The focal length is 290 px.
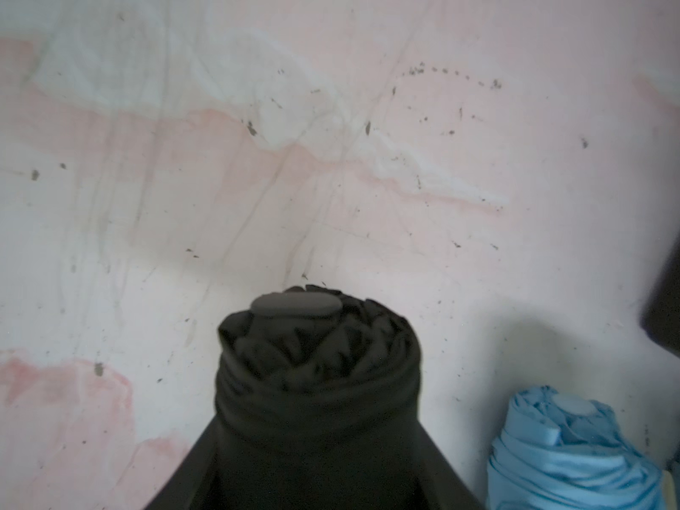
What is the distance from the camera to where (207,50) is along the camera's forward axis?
0.392 feet

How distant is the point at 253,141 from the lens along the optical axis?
12.8 cm

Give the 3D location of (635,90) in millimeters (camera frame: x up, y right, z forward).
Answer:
(87, 165, 176)

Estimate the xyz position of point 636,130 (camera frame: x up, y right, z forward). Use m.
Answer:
(0.067, 0.167, 0.178)

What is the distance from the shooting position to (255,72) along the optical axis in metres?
0.12

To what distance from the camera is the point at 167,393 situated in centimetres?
13.0

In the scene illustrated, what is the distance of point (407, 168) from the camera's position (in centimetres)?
14.8

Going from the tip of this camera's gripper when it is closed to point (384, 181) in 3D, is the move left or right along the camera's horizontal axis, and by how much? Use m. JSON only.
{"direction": "right", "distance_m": 0.031}

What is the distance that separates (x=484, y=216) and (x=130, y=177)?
6.87 inches

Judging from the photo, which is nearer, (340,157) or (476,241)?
(340,157)

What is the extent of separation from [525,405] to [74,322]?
21.3 centimetres

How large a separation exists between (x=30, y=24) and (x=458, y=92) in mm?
192

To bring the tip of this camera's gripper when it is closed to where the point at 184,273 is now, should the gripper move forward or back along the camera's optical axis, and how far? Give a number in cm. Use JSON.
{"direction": "forward", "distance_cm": 3.1}

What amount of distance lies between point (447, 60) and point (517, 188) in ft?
0.24

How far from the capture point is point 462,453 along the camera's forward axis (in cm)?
17.3

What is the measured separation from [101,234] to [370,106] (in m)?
0.14

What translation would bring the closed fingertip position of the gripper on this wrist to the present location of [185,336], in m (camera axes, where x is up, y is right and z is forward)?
(0.012, -0.064, 0.034)

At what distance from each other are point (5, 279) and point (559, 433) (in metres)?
0.24

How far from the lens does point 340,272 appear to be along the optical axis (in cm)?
14.5

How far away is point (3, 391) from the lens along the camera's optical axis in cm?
11.3

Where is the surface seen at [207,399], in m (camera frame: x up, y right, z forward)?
(-0.066, -0.065, 0.135)

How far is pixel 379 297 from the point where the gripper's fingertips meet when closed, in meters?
0.07

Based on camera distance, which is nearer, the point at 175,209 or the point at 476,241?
the point at 175,209

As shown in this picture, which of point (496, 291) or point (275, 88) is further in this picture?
point (496, 291)

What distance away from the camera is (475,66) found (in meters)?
0.15
